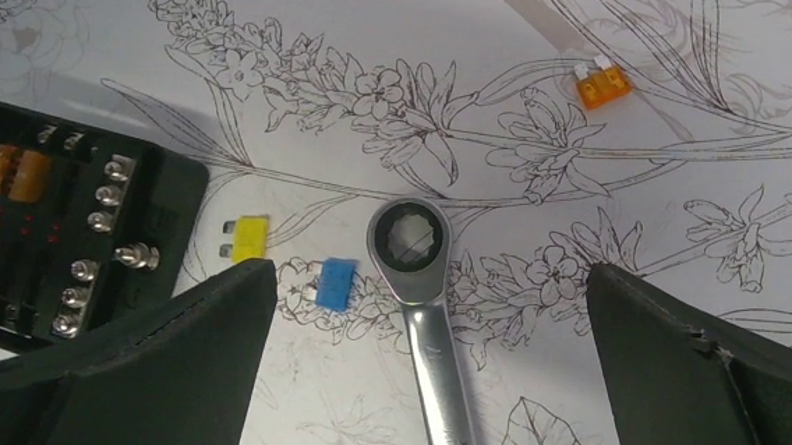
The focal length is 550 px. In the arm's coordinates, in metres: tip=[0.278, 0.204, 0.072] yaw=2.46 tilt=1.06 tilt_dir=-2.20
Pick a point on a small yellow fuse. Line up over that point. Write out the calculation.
Small yellow fuse: at (250, 229)
Spot straight below the gripper: (439, 283)
Offset right in the image ≈ -0.077 m
Offset up in the image ≈ 0.022 m
Image right, in the arm's axes = (cos(yaw), sin(yaw)) = (cos(2.46), sin(2.46)) = (-0.777, 0.630)
Image up, in the arm's axes = (-sin(yaw), cos(yaw)) = (-0.630, -0.777)
Move = offset right * image right + offset up * image up = -0.077 * (-0.777, 0.630) + 0.022 * (-0.630, -0.777) = (0.046, -0.066) m
New position = tip + move = (0.278, 0.204) + (0.046, -0.066) = (0.324, 0.138) m
Distance to move = sqrt(0.046^2 + (-0.066)^2) = 0.080 m
Lined up before the move (within 0.02 m)? 0.080 >= 0.02, so no
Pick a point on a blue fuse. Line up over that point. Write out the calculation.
Blue fuse: at (338, 271)
Spot straight below the gripper: (439, 283)
Offset right in the image ≈ -0.040 m
Offset up in the image ≈ 0.005 m
Image right, in the arm's axes = (cos(yaw), sin(yaw)) = (cos(2.46), sin(2.46)) = (-0.777, 0.630)
Image up, in the arm's axes = (-sin(yaw), cos(yaw)) = (-0.630, -0.777)
Move = offset right * image right + offset up * image up = -0.040 * (-0.777, 0.630) + 0.005 * (-0.630, -0.777) = (0.028, -0.029) m
New position = tip + move = (0.278, 0.204) + (0.028, -0.029) = (0.306, 0.175) m
Distance to move = sqrt(0.028^2 + (-0.029)^2) = 0.040 m
Lined up before the move (within 0.02 m)? 0.040 >= 0.02, so no
